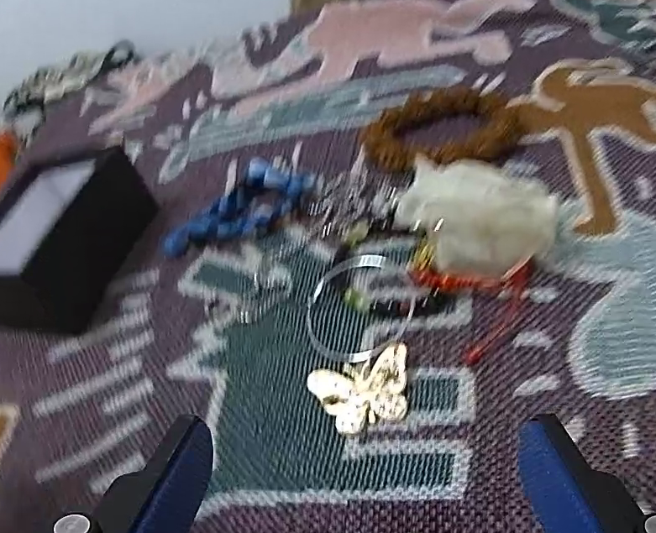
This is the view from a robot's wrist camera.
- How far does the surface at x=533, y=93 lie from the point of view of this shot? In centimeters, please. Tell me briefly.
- About 32.1cm.
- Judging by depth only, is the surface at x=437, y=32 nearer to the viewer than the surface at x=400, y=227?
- no
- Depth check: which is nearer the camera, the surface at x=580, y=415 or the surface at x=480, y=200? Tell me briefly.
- Looks like the surface at x=580, y=415.
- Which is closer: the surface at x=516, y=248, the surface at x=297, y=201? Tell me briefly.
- The surface at x=516, y=248 is nearer.
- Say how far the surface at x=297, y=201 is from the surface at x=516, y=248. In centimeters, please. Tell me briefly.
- Around 13.1cm, point to point.
